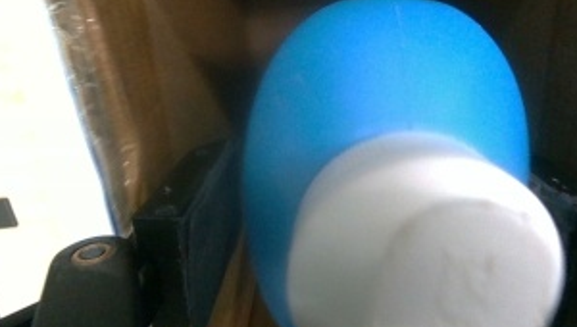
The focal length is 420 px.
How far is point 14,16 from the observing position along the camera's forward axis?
0.24 meters

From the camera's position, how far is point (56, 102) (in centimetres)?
25.4

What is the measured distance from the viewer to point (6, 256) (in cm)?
30.6

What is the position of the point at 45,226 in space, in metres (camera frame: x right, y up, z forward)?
(-0.163, -0.042, 0.293)

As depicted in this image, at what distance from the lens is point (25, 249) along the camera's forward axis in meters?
0.30

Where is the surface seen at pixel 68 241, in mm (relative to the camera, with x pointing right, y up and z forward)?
(-147, -52, 292)

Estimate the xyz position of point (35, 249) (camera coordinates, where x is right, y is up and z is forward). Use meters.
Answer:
(-0.173, -0.059, 0.301)

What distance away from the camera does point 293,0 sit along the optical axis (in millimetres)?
214

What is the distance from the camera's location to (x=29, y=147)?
0.893 feet

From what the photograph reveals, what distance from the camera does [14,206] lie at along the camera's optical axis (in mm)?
290

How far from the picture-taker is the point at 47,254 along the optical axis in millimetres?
301

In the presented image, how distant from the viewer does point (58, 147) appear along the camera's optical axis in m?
0.27
